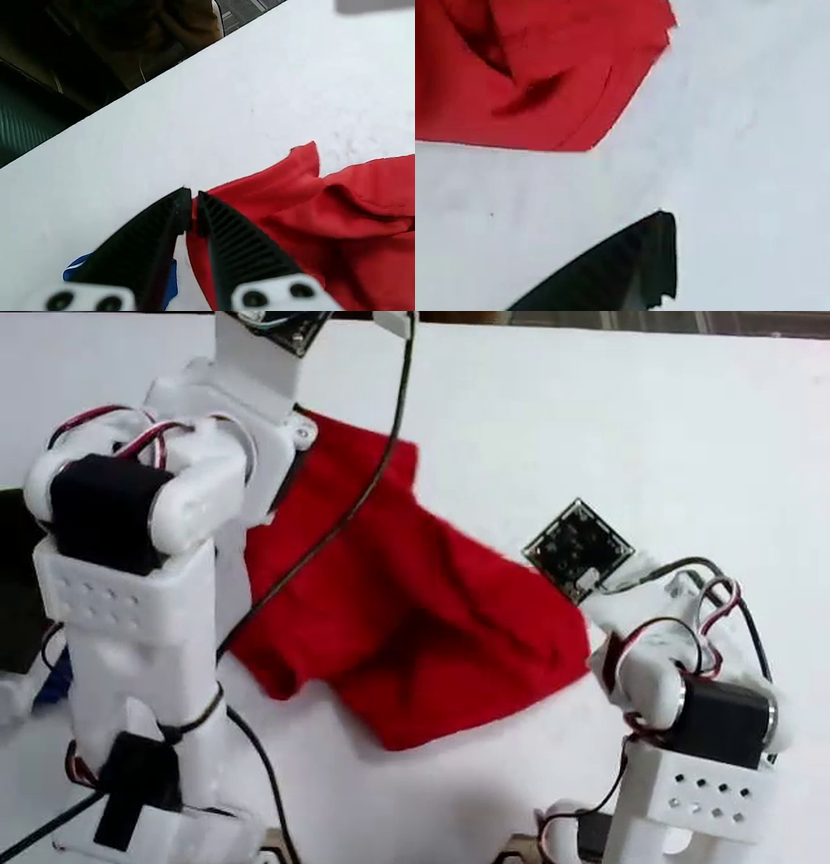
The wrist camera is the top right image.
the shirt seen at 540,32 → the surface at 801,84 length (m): 0.137
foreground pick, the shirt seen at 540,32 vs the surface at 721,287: shirt seen at 540,32
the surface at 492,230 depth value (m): 0.254
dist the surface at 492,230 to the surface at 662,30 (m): 0.113
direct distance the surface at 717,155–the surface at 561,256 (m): 0.087
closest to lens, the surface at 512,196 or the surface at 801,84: surface at 512,196
